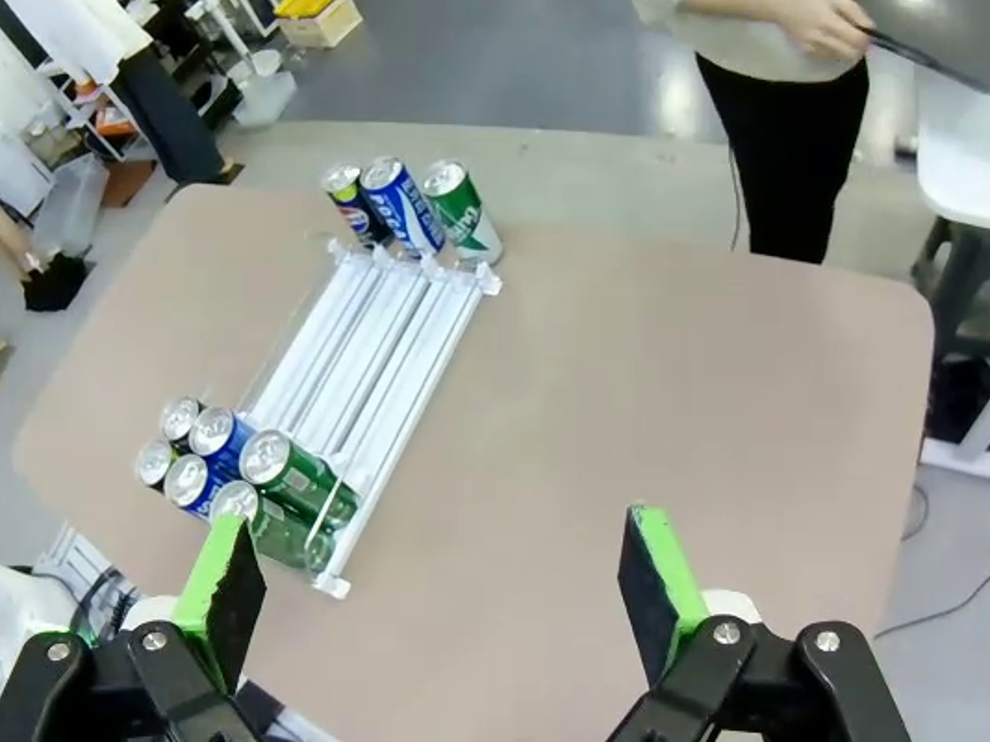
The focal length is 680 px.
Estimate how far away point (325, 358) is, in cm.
78.1
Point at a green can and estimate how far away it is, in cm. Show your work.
Position in the image: (288, 473)
Opposite edges: (283, 504), (314, 457)
Size in pixels = √((314 - 283)² + (504 - 457)²) = 56 px
Real size ≈ 5.0 cm
Distance from the camera = focal length · real size / size in pixels = 680 · 5.0 / 56 = 60.7 cm
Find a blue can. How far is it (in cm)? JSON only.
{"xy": [221, 434], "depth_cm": 59.1}
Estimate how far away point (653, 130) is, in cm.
203.9
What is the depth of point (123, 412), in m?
0.884
